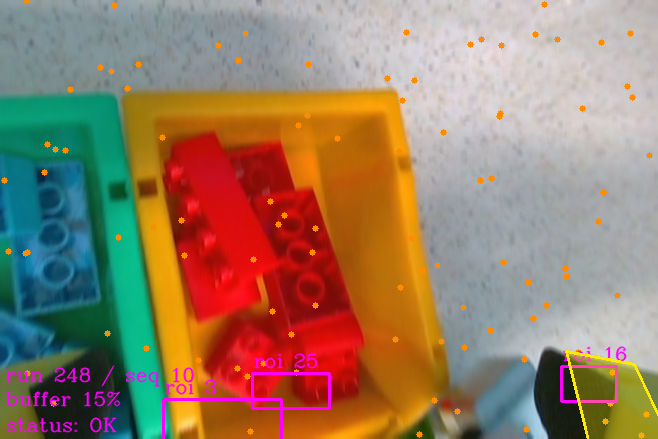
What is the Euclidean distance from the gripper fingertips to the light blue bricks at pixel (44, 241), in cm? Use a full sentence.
The separation between the fingertips and the light blue bricks at pixel (44, 241) measures 15.5 centimeters.
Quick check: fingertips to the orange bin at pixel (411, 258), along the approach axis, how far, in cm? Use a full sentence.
The fingertips would draw level with the orange bin at pixel (411, 258) after a forward move of 10.3 centimeters.
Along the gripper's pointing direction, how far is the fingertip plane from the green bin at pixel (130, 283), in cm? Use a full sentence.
Along the tool axis, the green bin at pixel (130, 283) sits beyond the tool tip by 5.5 centimeters.
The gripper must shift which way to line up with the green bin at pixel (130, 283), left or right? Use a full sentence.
Horizontally, the green bin at pixel (130, 283) is offset from the gripper to the left.
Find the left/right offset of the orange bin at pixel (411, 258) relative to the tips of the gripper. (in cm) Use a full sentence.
The left-right offset of the orange bin at pixel (411, 258) with respect to the end effector is 3.9 centimeters right.
